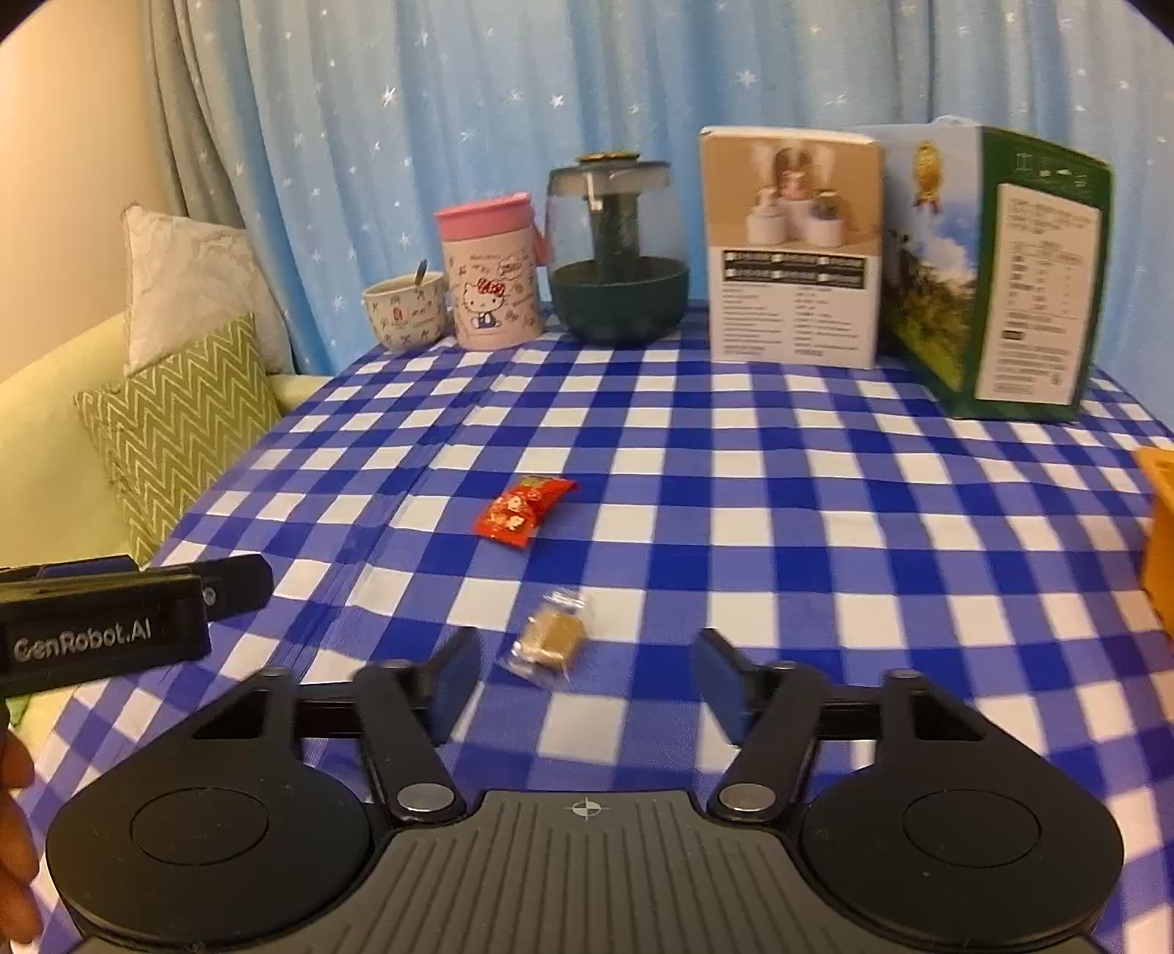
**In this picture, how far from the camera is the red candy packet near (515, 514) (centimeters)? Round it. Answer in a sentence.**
The red candy packet near (515, 514) sits 26 cm from the camera.

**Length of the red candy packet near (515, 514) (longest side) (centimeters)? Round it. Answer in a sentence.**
The length of the red candy packet near (515, 514) is about 4 cm.

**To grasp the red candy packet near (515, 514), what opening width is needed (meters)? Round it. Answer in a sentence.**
Measured across, the red candy packet near (515, 514) comes to 0.02 m.

